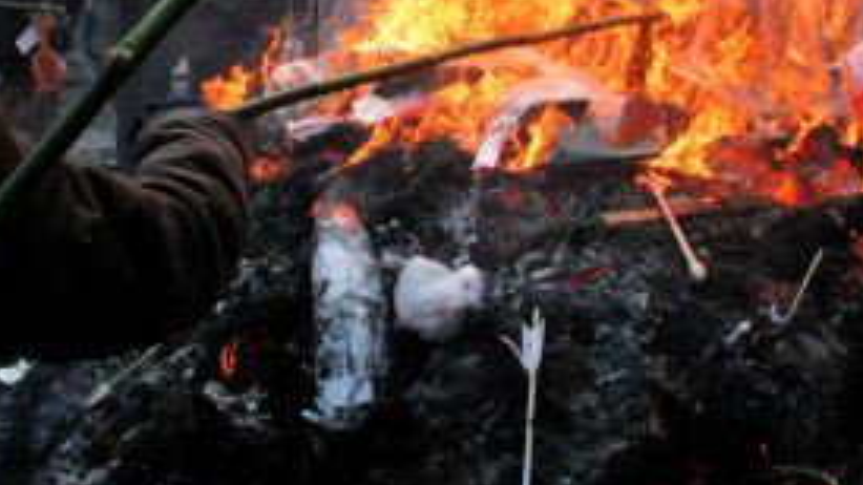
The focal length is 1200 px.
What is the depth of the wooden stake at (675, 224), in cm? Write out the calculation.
Endpoints: (648, 176), (702, 281)
Actual size ~ 46.7 cm
Apparent size = sqrt((702 - 648)**2 + (281 - 176)**2) = 118 px
Distance = focal length * actual size / apparent size = 1200 * 46.7 / 118 = 474.9 cm
